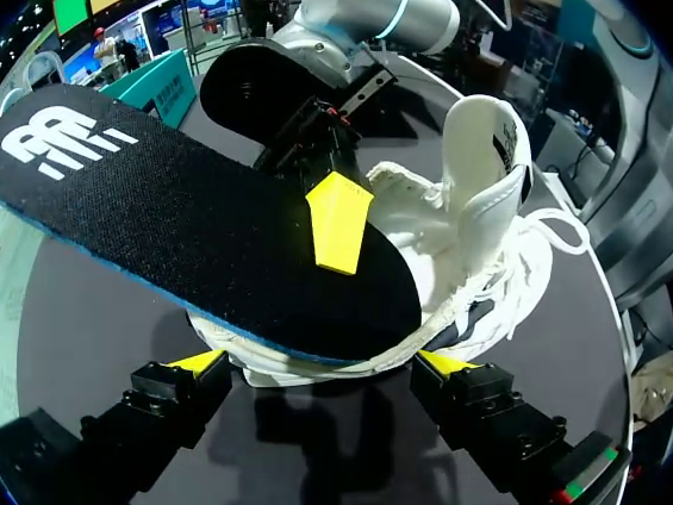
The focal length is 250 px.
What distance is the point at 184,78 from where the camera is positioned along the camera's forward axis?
371 mm

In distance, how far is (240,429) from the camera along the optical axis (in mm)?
144

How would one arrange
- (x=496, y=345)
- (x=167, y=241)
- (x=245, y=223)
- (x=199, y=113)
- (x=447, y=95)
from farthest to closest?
1. (x=447, y=95)
2. (x=199, y=113)
3. (x=496, y=345)
4. (x=245, y=223)
5. (x=167, y=241)

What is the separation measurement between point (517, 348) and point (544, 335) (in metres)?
0.045

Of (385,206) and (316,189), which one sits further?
(385,206)

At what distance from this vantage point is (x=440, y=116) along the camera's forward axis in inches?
15.11

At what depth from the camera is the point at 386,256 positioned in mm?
131

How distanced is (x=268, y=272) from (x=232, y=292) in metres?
0.015

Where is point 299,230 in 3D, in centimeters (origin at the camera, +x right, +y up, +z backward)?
(-1.5, 0.9, -10.0)

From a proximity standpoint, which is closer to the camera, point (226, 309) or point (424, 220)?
point (226, 309)

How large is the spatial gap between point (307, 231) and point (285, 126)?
90 mm

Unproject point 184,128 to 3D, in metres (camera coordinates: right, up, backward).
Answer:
(-0.282, 0.237, -0.367)

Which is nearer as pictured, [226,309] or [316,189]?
[226,309]

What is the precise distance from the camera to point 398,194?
0.465 ft

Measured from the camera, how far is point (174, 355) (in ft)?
0.559

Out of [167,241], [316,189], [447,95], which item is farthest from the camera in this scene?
[447,95]

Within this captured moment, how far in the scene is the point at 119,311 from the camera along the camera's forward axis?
0.612 ft

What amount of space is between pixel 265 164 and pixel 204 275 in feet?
0.377

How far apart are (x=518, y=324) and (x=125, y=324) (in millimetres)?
386

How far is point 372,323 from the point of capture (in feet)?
0.353

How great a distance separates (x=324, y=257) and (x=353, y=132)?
0.083 meters

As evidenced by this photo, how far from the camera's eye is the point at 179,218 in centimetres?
6.8

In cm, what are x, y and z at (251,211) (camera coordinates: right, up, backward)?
(-3.1, 1.5, -8.8)
